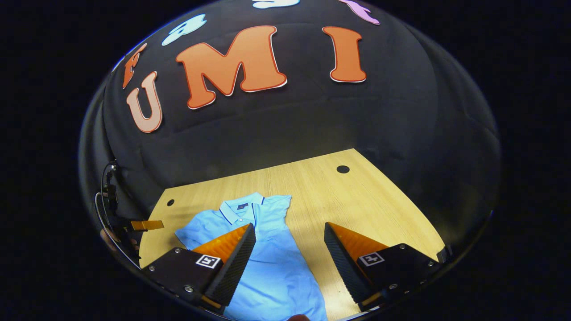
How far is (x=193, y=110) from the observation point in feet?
1.316

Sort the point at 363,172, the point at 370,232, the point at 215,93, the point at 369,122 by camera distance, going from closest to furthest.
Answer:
the point at 370,232
the point at 215,93
the point at 363,172
the point at 369,122

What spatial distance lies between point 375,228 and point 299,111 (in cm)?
48.4

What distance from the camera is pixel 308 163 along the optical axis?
0.607 meters

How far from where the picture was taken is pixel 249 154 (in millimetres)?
574

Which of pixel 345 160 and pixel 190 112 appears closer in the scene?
pixel 190 112

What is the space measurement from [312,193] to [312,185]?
4.0cm

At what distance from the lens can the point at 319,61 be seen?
0.352m

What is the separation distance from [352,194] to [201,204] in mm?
553

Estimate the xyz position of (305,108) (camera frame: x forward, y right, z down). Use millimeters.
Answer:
(478, 70, -228)

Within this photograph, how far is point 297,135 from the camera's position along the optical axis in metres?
0.551

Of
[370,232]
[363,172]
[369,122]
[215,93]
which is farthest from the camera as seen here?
[369,122]

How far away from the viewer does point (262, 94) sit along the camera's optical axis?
0.419m

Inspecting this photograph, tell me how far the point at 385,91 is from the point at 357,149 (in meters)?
0.355

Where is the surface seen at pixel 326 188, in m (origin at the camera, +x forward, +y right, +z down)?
(0.453, 0.132, 0.092)

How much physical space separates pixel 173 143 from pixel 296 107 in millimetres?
531

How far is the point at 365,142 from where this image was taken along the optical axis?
2.040 feet

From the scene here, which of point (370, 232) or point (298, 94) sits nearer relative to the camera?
point (370, 232)

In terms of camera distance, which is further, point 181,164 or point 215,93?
point 181,164

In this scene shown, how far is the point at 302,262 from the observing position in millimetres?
245

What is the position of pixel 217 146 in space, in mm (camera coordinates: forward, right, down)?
(521, -277, -78)

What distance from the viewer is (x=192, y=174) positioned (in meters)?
0.582

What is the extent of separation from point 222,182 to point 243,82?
1.538ft
